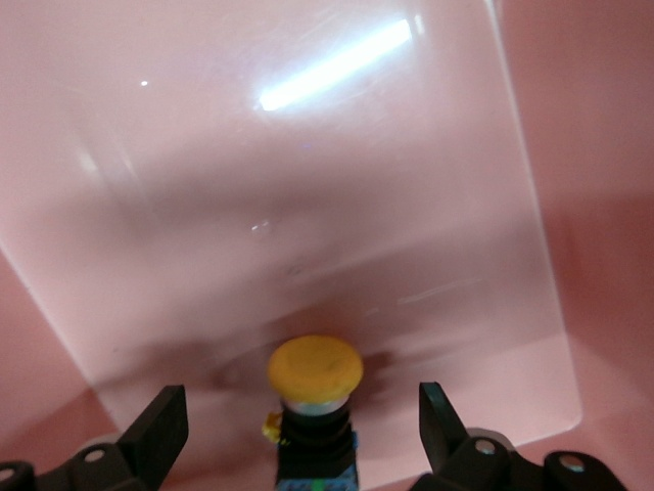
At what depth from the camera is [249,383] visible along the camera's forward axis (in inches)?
7.43

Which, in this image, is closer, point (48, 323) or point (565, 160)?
point (565, 160)

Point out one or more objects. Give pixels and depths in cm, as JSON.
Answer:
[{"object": "button", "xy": [315, 410], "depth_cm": 16.5}]

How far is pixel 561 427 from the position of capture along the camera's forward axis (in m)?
0.20

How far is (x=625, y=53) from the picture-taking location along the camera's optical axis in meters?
0.10

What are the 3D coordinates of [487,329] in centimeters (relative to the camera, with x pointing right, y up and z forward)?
(7.3, -3.8, 18.1)

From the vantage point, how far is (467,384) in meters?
0.19

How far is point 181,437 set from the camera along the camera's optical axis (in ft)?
0.47

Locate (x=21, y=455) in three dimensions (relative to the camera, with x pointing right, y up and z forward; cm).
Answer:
(-12.0, -8.1, 15.3)

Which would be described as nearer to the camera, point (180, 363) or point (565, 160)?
point (565, 160)

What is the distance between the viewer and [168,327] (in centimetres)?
17.9

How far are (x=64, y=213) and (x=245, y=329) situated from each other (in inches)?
3.54

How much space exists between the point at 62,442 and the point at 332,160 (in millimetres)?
167

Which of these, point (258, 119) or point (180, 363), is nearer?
point (258, 119)

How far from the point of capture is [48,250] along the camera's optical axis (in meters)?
0.17

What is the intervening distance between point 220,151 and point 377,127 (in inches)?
2.46

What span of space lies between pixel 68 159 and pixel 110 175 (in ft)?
0.06

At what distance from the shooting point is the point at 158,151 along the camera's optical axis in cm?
15.5
